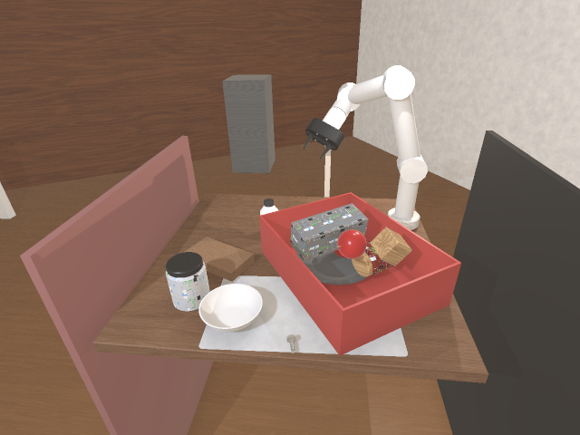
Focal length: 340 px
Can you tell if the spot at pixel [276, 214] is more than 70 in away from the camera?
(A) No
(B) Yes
A
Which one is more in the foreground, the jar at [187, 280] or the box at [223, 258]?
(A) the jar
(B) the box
A
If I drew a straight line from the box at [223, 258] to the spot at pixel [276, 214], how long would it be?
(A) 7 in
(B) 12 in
A
